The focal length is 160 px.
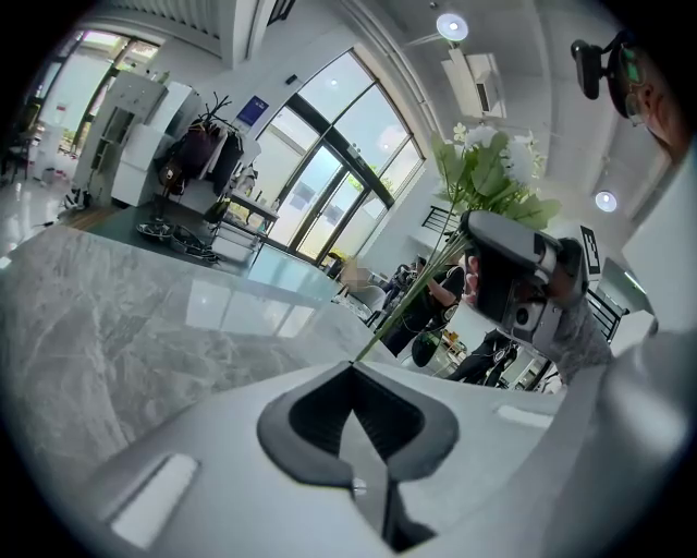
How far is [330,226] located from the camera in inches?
147.91

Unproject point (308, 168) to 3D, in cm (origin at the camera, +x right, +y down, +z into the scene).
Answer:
(-81.5, -222.9, 281.7)

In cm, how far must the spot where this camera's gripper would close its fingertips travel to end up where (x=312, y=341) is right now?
37.2

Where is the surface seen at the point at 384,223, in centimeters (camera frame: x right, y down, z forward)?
(94.1, -156.8, 428.3)

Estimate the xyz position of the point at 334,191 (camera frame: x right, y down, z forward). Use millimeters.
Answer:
(-337, -1984, 3338)

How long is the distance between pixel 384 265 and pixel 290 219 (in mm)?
3032

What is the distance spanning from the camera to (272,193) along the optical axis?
107.48 inches

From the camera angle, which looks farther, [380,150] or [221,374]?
[380,150]

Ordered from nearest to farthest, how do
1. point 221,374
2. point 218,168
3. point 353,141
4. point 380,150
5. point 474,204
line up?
point 474,204, point 221,374, point 218,168, point 353,141, point 380,150

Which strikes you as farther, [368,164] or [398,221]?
[398,221]

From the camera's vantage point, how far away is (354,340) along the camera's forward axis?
592mm

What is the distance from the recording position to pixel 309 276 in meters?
3.267

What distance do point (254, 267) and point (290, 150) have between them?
2252 mm

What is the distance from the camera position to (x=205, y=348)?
224mm

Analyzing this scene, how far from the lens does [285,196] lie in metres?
2.871

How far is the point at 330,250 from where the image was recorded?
404.9cm

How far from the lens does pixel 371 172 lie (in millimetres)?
3457

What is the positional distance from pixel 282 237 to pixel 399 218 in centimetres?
312.0

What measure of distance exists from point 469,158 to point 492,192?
0.133 ft

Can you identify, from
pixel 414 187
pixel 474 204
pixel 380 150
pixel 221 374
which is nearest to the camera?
pixel 474 204

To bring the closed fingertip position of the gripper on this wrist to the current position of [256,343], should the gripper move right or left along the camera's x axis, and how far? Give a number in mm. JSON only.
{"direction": "left", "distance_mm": 210}

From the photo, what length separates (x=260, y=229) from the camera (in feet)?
7.325

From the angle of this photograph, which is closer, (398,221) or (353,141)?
(353,141)

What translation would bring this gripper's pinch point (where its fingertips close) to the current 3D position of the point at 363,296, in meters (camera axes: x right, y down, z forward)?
(0.153, 0.138, 1.925)

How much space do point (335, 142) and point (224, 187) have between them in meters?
2.259

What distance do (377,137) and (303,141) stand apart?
175.9 cm

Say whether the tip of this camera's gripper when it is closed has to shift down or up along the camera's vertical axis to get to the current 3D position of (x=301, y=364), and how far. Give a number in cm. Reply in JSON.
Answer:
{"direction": "down", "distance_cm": 13.6}
